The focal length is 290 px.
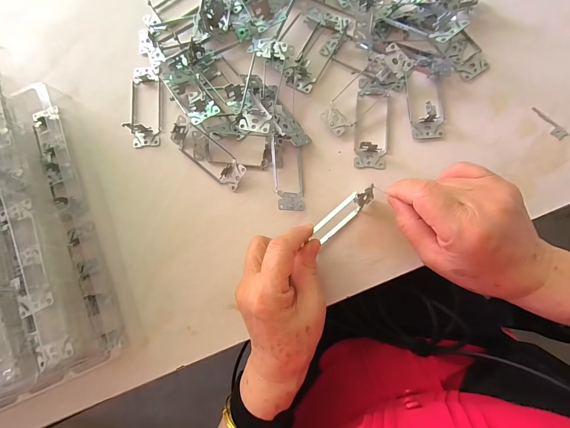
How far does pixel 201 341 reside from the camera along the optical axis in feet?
1.026

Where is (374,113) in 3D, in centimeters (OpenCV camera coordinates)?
(10.1, -11.4, 32.8)

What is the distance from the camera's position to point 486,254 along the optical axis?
21.6cm

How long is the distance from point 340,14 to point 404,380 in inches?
16.57

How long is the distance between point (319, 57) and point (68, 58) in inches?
12.93

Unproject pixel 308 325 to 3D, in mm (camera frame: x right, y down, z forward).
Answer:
(20, 95, 247)

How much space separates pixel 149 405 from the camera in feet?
3.210

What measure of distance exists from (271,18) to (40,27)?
31.0cm

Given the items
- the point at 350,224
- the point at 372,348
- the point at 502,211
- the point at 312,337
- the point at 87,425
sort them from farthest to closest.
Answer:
the point at 87,425 → the point at 372,348 → the point at 350,224 → the point at 312,337 → the point at 502,211

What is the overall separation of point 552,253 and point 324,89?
0.266 m

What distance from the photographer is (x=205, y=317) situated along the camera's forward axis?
0.316 m

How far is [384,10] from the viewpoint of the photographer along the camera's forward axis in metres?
0.330

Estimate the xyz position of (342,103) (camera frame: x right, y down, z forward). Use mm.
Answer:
(66, -126, 332)

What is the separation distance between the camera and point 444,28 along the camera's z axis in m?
0.291

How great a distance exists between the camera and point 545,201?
296 mm

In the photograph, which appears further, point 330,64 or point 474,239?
point 330,64

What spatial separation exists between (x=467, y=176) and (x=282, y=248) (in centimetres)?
16.9

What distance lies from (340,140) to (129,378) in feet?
1.149

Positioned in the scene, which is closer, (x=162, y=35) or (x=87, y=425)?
(x=162, y=35)

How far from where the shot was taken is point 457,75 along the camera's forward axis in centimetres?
32.3

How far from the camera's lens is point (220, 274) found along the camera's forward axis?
1.053 feet

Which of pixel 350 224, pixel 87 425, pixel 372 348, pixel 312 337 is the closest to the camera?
pixel 312 337

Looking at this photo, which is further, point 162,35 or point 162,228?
point 162,35
